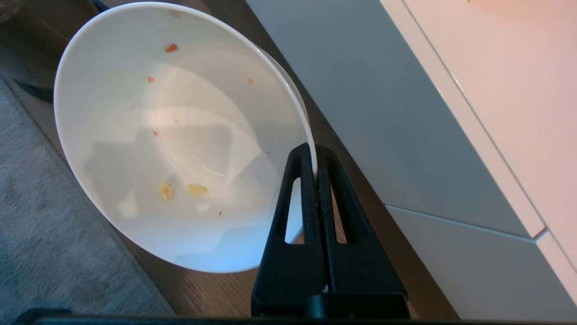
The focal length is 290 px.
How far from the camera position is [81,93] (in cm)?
13.2

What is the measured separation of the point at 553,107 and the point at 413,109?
0.14m

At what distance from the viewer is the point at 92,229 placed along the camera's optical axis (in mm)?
589

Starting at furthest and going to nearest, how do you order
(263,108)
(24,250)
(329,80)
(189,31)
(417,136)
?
1. (24,250)
2. (329,80)
3. (417,136)
4. (263,108)
5. (189,31)

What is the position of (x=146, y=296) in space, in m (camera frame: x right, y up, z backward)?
(-0.293, -0.273, -0.597)

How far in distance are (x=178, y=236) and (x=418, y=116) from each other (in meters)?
0.27

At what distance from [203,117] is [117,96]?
0.04 meters

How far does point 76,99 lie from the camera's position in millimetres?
133

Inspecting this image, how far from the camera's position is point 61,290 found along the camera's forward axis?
0.57m

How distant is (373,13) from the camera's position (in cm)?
27.7

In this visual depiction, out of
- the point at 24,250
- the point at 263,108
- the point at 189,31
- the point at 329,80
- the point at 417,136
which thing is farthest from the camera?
the point at 24,250

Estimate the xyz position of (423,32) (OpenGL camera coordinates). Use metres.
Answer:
(0.130, 0.127, -0.278)

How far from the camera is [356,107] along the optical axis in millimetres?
411

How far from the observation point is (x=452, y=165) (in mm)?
317

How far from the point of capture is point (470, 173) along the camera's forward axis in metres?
0.30

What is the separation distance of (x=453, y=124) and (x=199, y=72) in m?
0.25

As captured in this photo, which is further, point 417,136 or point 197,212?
point 417,136

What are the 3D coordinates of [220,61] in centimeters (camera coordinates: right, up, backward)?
(-3.4, 5.0, -14.2)

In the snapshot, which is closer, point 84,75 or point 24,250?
point 84,75

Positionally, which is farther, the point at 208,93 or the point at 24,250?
the point at 24,250

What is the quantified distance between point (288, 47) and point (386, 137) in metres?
0.23

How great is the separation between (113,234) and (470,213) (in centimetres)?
63.2

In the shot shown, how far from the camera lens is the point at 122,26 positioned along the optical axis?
0.383ft
